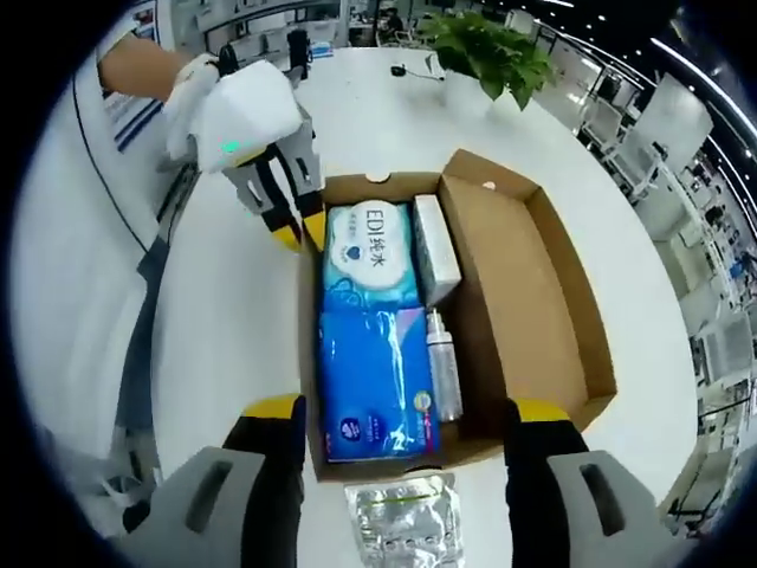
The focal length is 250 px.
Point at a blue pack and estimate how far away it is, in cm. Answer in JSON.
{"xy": [369, 275], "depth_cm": 23.5}
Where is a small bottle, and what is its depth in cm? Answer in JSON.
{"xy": [445, 379], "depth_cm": 22.7}
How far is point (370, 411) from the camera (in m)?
0.182
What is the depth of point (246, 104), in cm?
8.3
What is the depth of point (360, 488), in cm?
19.7
